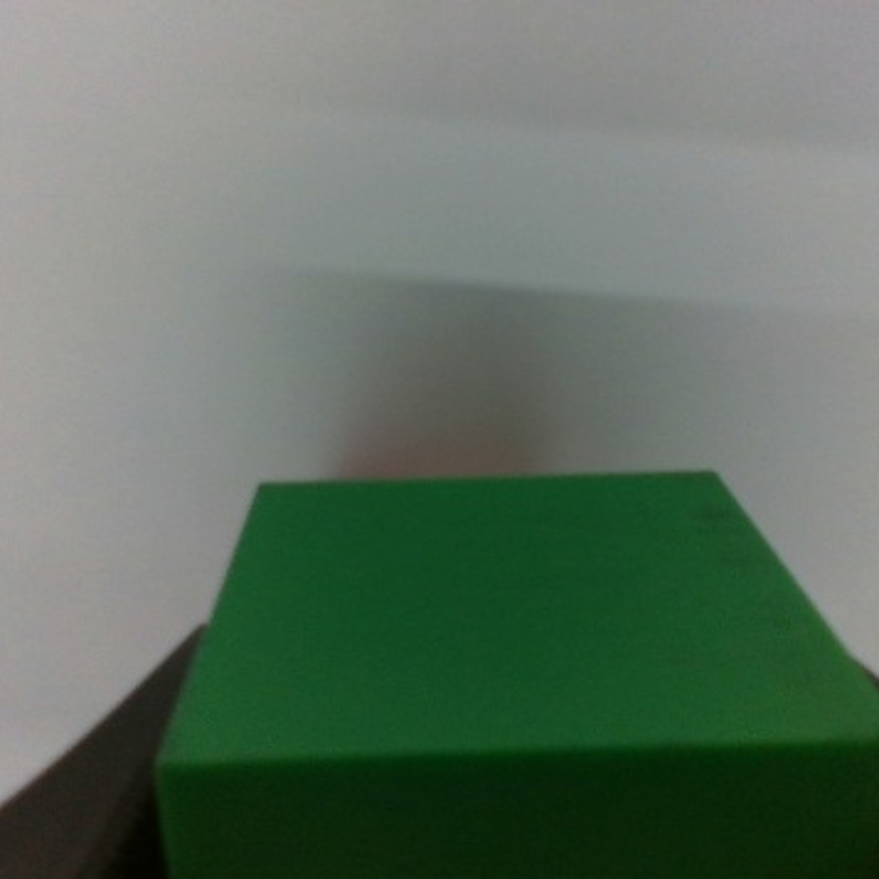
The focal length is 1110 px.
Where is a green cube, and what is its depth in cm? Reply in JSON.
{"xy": [533, 678], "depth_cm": 9.5}
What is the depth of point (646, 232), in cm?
22.6
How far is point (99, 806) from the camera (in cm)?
8.5
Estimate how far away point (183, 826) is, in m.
0.08
